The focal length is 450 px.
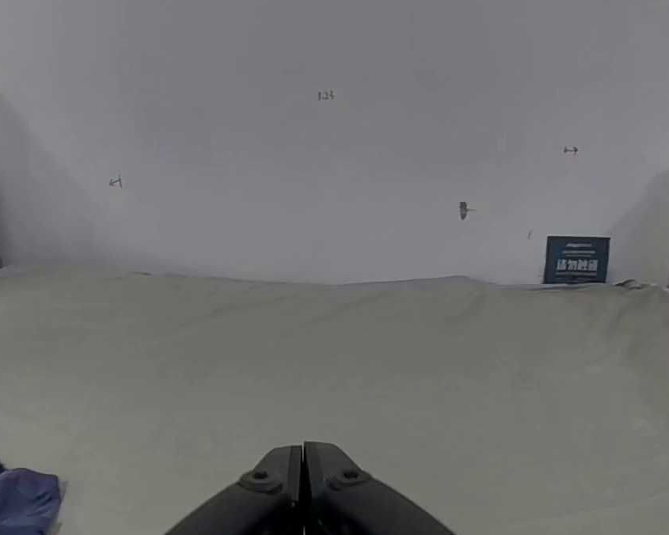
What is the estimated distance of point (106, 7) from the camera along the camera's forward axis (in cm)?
107.7

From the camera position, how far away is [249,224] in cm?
118.5

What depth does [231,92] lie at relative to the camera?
1096mm

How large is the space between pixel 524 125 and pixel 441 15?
0.334 meters

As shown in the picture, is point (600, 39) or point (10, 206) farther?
point (10, 206)

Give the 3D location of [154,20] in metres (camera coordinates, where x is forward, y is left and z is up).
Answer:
(1.069, 0.499, 0.693)

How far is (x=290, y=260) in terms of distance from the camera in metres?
1.191

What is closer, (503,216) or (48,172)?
(503,216)

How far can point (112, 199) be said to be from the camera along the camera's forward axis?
124.1 centimetres

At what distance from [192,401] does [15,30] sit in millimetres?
1454

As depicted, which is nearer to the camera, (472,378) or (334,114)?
(472,378)

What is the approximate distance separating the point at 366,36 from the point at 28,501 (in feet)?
3.651

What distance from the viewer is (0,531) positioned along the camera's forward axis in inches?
12.71

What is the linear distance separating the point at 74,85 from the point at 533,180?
1345 millimetres

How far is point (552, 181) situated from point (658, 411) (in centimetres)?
67.6

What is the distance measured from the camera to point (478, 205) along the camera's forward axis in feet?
3.513

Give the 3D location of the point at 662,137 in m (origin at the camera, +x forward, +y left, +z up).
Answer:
(0.930, -0.847, 0.325)

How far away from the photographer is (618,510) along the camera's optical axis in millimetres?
359

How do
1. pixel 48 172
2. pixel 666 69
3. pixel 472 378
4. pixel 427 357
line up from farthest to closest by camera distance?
1. pixel 48 172
2. pixel 666 69
3. pixel 427 357
4. pixel 472 378

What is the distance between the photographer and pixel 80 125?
3.925 ft

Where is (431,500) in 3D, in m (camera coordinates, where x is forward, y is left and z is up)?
(0.417, -0.101, -0.239)

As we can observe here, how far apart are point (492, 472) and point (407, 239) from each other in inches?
29.07

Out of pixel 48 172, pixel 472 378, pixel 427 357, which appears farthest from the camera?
pixel 48 172
